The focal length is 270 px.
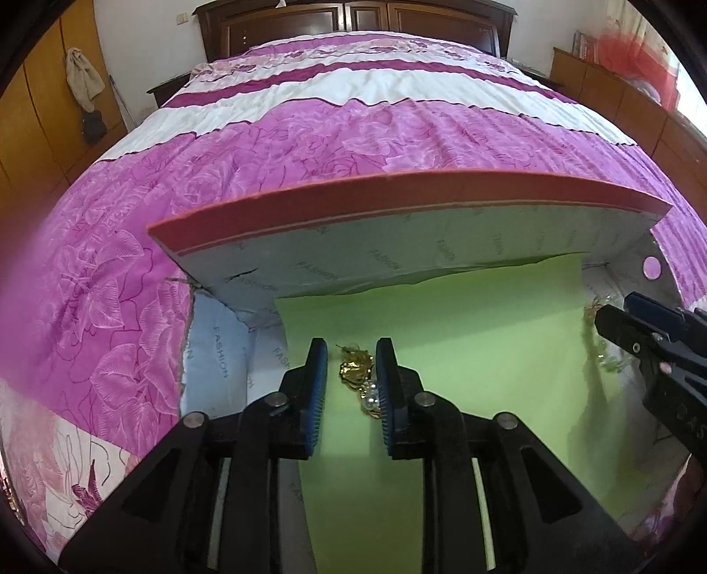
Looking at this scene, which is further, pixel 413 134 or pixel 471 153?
pixel 413 134

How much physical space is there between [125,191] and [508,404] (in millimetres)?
419

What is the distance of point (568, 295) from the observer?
132mm

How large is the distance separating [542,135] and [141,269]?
0.506 metres

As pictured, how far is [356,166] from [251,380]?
7.13 inches

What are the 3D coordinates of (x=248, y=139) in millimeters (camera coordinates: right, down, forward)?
(-106, -150, 243)

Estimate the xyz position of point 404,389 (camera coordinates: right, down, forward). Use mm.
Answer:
(18, 36, 84)

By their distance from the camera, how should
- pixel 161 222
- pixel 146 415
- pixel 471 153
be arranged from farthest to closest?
pixel 471 153, pixel 146 415, pixel 161 222

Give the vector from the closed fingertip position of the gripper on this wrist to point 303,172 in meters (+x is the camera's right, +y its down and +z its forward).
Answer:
(-0.039, -0.128, 0.085)

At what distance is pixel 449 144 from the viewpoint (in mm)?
234

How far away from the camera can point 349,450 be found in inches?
4.03

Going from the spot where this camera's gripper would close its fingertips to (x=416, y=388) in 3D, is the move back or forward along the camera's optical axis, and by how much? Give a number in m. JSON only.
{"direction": "back", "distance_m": 0.045}

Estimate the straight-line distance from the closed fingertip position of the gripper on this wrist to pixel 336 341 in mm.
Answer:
10

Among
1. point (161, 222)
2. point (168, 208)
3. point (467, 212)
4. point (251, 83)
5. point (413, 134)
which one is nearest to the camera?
point (161, 222)

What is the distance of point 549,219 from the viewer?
0.091 metres

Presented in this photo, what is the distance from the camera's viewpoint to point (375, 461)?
9.8 cm

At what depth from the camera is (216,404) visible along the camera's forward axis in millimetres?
90

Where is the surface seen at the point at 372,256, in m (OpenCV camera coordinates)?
(0.008, -0.010, 0.100)

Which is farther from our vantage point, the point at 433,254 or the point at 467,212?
the point at 433,254

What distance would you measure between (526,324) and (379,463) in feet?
0.349

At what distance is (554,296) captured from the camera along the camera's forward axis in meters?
0.131

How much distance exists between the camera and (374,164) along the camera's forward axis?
0.216m

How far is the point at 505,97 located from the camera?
0.406 metres

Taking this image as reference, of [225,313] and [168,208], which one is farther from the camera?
[168,208]

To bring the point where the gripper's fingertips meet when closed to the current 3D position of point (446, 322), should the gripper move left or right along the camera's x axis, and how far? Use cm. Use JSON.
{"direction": "right", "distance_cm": 4.8}

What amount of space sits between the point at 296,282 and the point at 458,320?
0.081 m

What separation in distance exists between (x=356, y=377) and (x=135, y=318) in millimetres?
152
